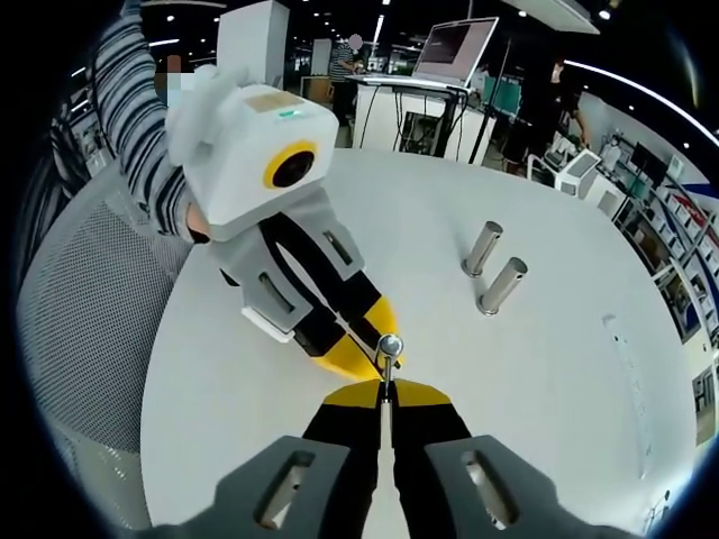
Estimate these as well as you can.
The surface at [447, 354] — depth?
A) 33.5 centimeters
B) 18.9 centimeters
B) 18.9 centimeters
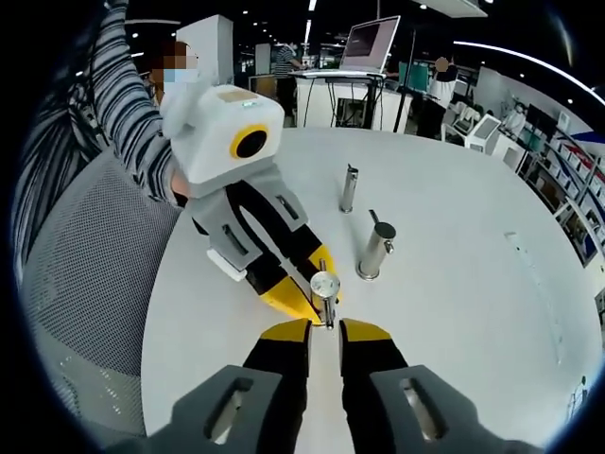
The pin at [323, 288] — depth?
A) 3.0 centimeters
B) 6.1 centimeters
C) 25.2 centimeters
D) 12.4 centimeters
D) 12.4 centimeters
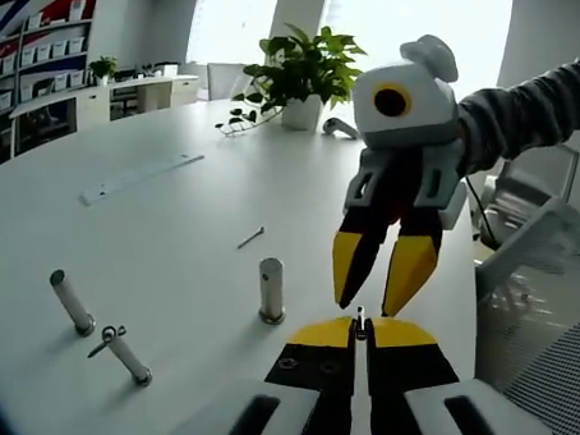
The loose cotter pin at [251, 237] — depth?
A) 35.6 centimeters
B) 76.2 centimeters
A) 35.6 centimeters
